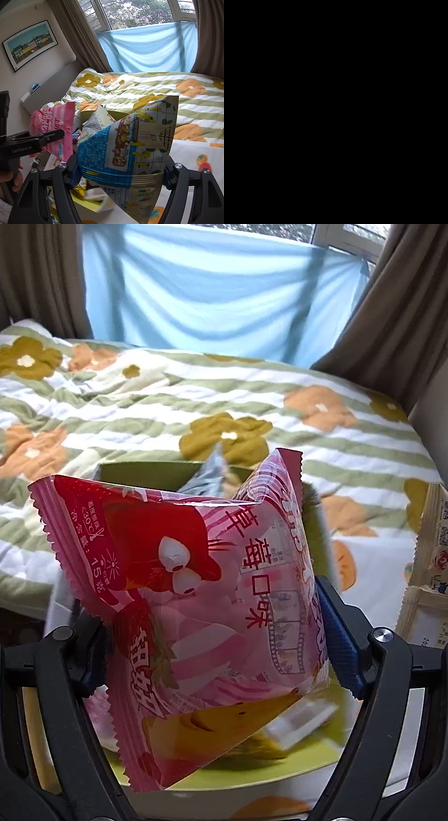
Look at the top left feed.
(1) Who's closer to the camera, the spot at pixel x=170, y=152 or the blue sheet at pixel x=147, y=48?
Solution: the spot at pixel x=170, y=152
(2) What's the camera depth reading for the spot at pixel x=151, y=131?
Solution: about 7.4 cm
(3) Measure the straight-line distance from the spot at pixel x=135, y=153 to the spot at pixel x=56, y=94.
Solution: about 135.2 cm
(4) Please tell me the depth of the spot at pixel x=56, y=94 as seen from the camera.
Solution: about 119.4 cm
